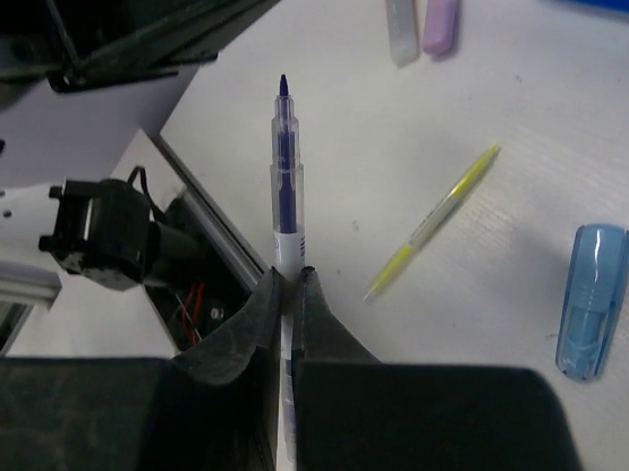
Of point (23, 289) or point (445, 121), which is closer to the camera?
point (445, 121)

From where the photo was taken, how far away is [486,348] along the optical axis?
275mm

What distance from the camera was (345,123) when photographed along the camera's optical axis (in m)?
0.405

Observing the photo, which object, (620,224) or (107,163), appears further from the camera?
(107,163)

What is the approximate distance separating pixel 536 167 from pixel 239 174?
0.301 meters

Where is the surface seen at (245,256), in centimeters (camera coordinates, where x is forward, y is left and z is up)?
(44.1, 6.8, -2.1)

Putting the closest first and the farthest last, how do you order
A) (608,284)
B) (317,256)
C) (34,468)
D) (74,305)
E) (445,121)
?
(34,468)
(608,284)
(445,121)
(317,256)
(74,305)

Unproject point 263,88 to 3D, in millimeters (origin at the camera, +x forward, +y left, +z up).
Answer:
(503, 58, 167)

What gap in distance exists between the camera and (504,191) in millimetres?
295

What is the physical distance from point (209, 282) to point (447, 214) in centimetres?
24.9

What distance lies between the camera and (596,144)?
26.6cm

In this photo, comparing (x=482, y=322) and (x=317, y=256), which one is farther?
(x=317, y=256)

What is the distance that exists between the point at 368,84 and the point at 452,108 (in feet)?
0.306

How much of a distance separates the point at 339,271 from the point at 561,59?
218mm

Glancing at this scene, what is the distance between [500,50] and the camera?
325 millimetres

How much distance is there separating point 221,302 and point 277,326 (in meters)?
0.344

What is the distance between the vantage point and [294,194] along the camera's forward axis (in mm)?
132

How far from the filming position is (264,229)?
1.427 ft

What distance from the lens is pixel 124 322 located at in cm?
54.8

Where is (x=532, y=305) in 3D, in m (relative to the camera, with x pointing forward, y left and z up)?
(0.265, -0.129, -0.041)

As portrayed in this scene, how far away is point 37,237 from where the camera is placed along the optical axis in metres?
0.353

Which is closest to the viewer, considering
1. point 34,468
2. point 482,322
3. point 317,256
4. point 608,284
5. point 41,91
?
point 34,468

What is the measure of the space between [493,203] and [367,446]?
293 millimetres
